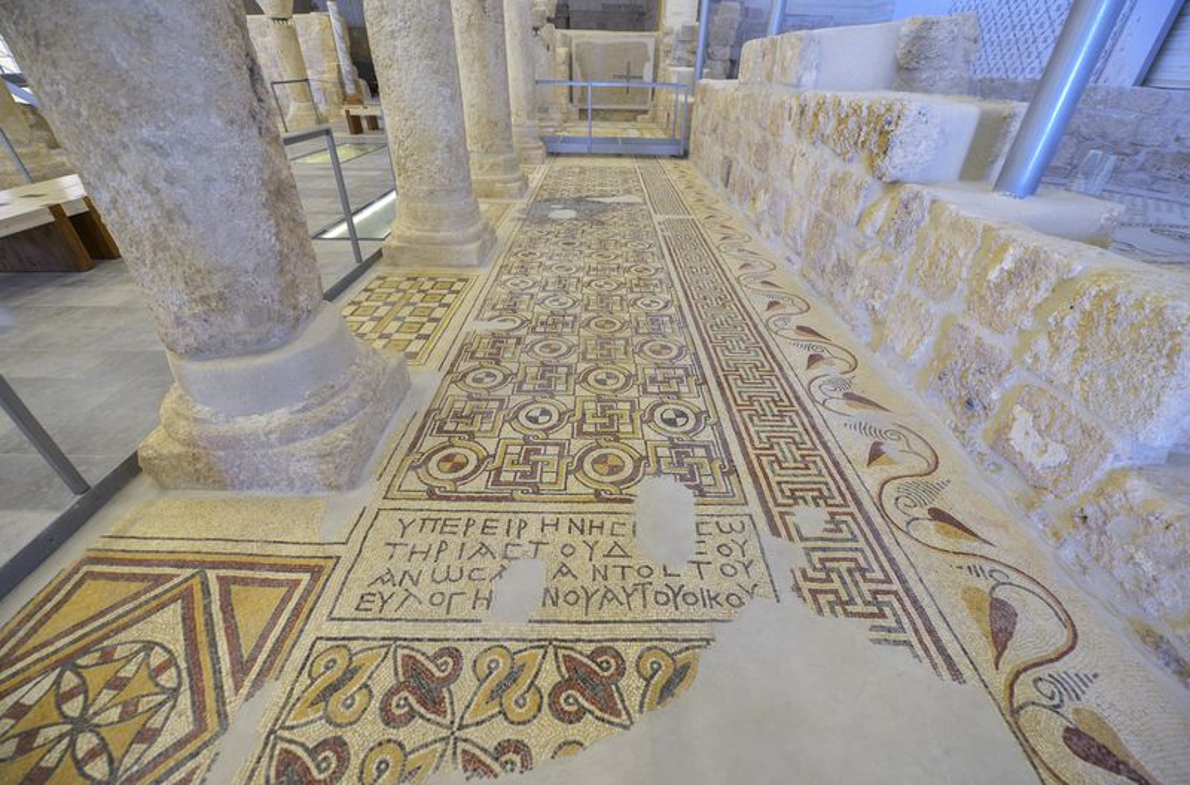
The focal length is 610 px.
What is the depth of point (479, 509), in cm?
207.1
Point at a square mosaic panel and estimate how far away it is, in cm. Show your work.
Pixel: (406, 311)
Edge pixels: (348, 326), (470, 286)
Span in pixels = sqrt((470 - 348)**2 + (326 - 286)**2) = 128 px
Physical span ~ 70.4 cm
Distance from the camera = focal length * physical span / span in pixels = 610 * 70.4 / 128 = 335.5 cm
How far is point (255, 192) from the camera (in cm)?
187.4
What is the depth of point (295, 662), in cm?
166.2
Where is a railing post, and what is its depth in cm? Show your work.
Pixel: (342, 194)
Edge pixels: (327, 125), (360, 263)
Span in pixels = sqrt((360 - 327)**2 + (263 - 125)**2) = 142 px
Physical span ~ 84.9 cm
Distance from the camera = focal length * physical span / span in pixels = 610 * 84.9 / 142 = 364.7 cm
